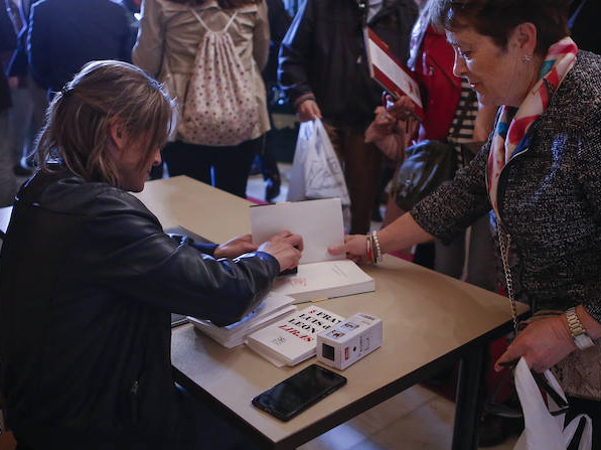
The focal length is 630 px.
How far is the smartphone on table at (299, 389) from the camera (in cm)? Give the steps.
Edge pixels: (265, 413), (336, 372)
Real size ≈ 13.8 cm
Size in the image = √((336 − 265)² + (413 − 372)²) = 82 px
Depth = focal length × real size ÷ size in the image = 630 × 13.8 ÷ 82 = 106.0 cm
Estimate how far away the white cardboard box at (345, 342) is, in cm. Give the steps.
Edge pixels: (318, 359), (382, 323)
Real size ≈ 13.4 cm
Size in the image = √((382 − 318)² + (359 − 323)²) = 73 px
Depth = focal length × real size ÷ size in the image = 630 × 13.4 ÷ 73 = 115.6 cm
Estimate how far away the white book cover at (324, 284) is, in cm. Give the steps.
Edge pixels: (274, 291), (371, 277)
Real size ≈ 22.6 cm
Size in the image = √((371 − 274)² + (291 − 277)²) = 98 px
Depth = focal length × real size ÷ size in the image = 630 × 22.6 ÷ 98 = 145.3 cm
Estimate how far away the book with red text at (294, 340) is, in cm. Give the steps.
Edge pixels: (260, 356), (340, 316)
Real size ≈ 17.2 cm
Size in the image = √((340 − 260)² + (356 − 316)²) = 89 px
Depth = focal length × real size ÷ size in the image = 630 × 17.2 ÷ 89 = 121.8 cm
